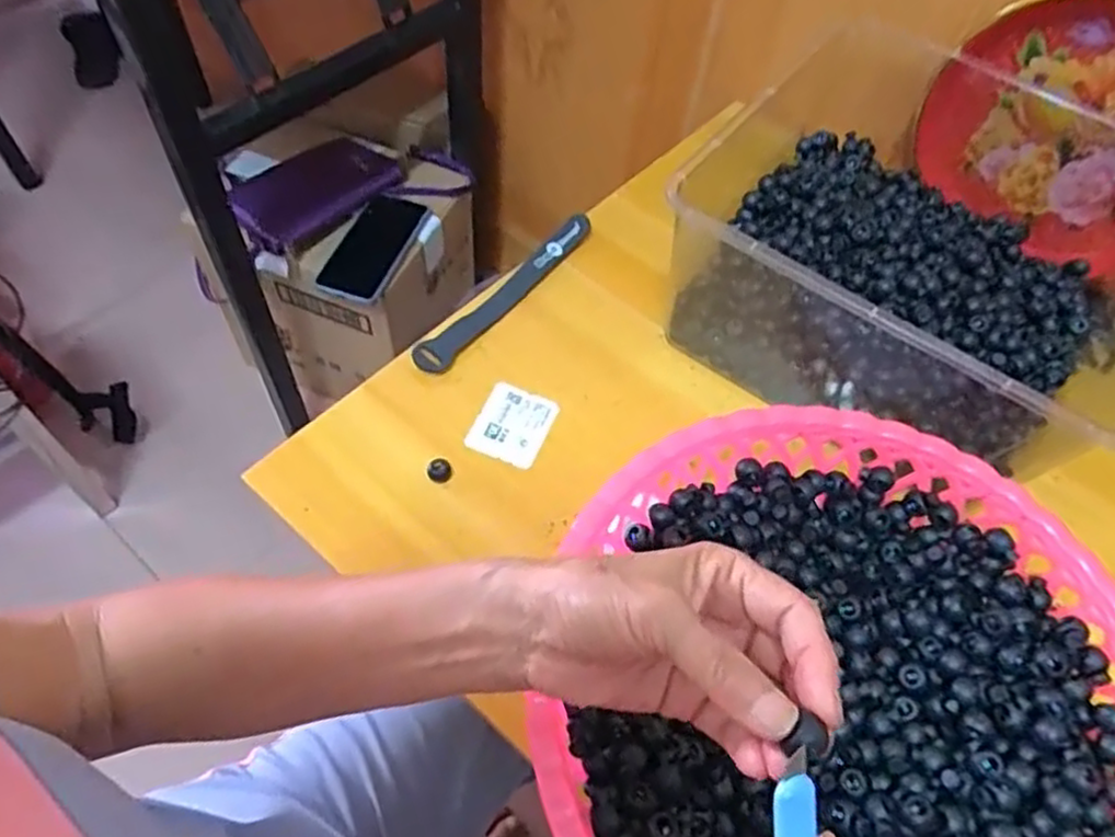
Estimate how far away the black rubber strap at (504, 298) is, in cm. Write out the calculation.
Edge pixels: (417, 368), (590, 226)
Physical size across the line of sight ~ 17.6 cm
Apparent size = sqrt((590 - 417)**2 + (368 - 226)**2) = 224 px
Focal length ~ 750 px
Depth = focal length * physical size / apparent size = 750 * 17.6 / 224 = 58.9 cm
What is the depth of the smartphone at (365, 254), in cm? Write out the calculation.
Edge pixels: (404, 199), (341, 293)
Physical size across the line of sight ~ 13.5 cm
Apparent size = sqrt((404 - 341)**2 + (293 - 199)**2) = 113 px
Depth = focal length * physical size / apparent size = 750 * 13.5 / 113 = 89.6 cm
